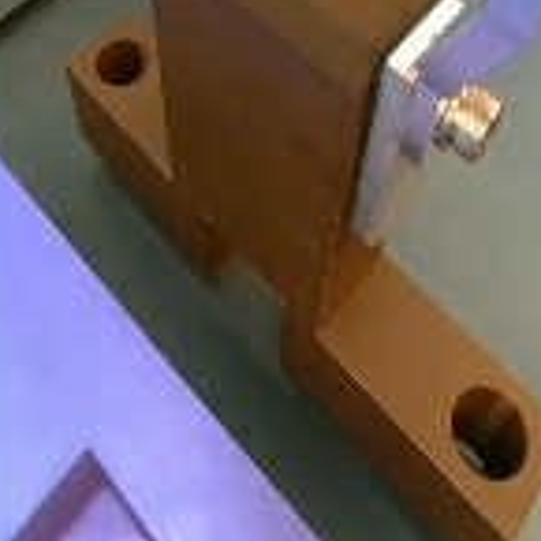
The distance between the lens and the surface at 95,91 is 22.0 cm.
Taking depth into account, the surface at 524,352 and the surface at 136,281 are 13.8 cm apart.
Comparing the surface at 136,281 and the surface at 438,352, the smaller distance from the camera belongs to the surface at 438,352.
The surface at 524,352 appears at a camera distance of 20.6 cm.
